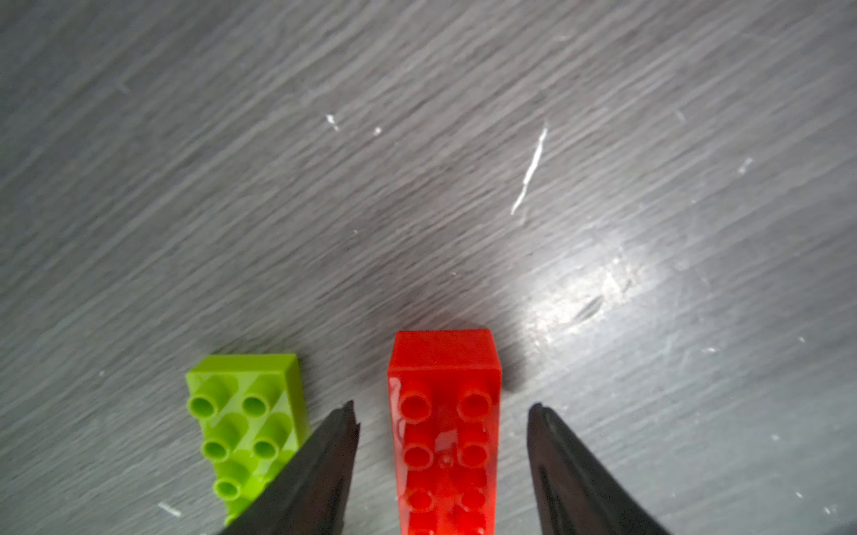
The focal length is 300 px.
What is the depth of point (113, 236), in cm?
8.9
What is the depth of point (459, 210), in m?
0.087
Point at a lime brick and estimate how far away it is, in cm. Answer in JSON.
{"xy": [245, 402], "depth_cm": 9.0}
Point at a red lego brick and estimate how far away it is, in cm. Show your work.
Pixel: (444, 364)
Edges: (393, 432), (497, 432)
Span in pixels = 497 - 393 = 104 px
Physical span: about 3.0 cm
Distance = focal length * physical span / span in pixels = 300 * 3.0 / 104 = 8.7 cm
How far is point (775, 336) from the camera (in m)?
0.099
